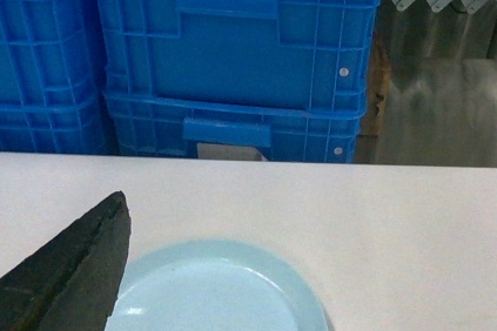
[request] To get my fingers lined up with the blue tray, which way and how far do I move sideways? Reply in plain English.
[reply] Close to 0.064 meters left.
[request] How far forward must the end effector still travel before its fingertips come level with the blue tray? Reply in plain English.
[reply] 0.159 meters from the fingertips.
